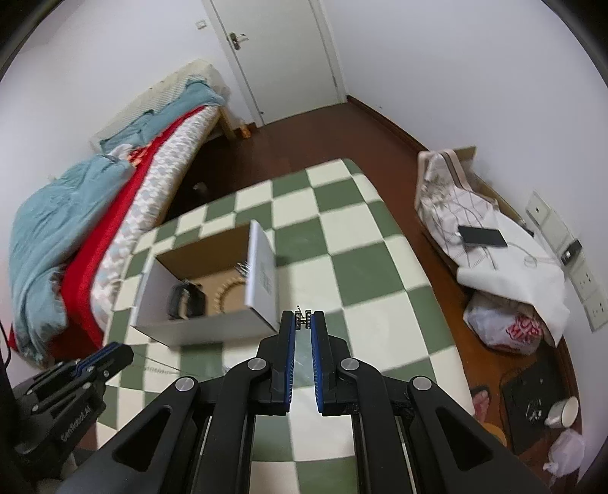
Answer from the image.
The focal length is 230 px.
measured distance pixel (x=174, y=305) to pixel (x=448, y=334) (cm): 32
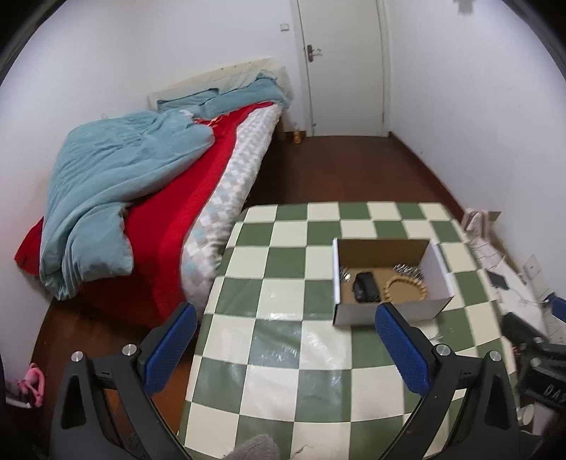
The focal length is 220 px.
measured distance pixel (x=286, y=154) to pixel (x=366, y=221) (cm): 163
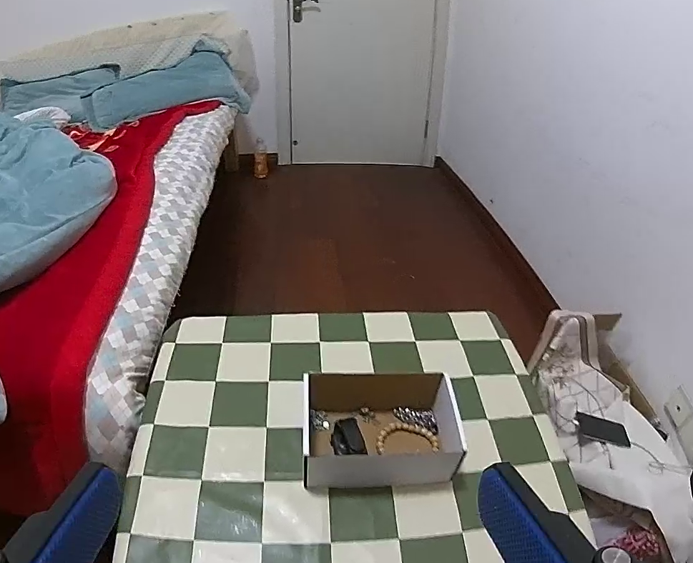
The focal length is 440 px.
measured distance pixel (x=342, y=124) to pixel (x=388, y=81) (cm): 38
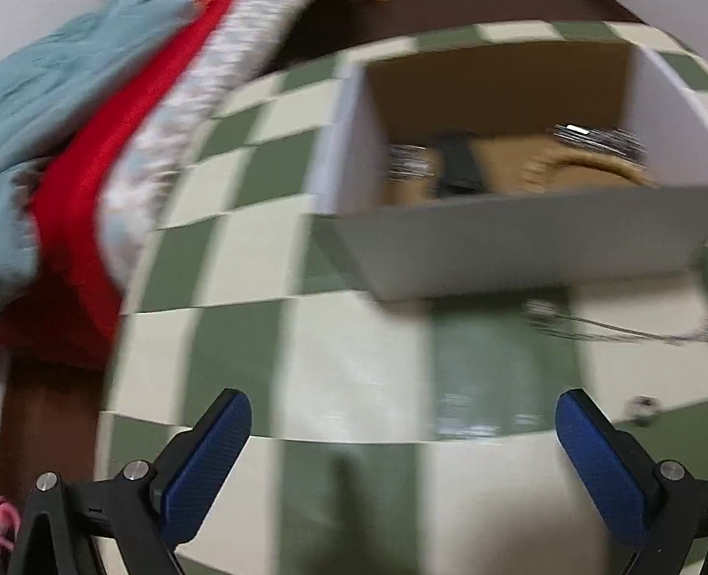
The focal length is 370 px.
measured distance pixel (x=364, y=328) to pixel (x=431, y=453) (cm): 7
